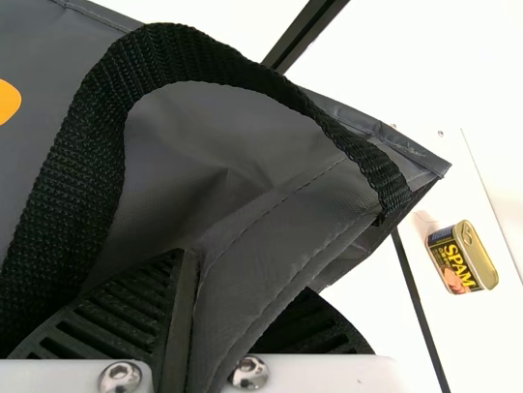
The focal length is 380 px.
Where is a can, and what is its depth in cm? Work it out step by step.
Pixel: (460, 258)
Endpoints: (445, 227), (477, 291)
Apparent size = √((477 - 445)² + (291 - 227)²) = 72 px
Actual size ≈ 9.2 cm
Distance = focal length · actual size / apparent size = 380 · 9.2 / 72 = 48.6 cm
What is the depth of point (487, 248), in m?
0.614
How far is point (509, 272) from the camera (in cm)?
62.2
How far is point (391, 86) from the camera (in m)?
0.535
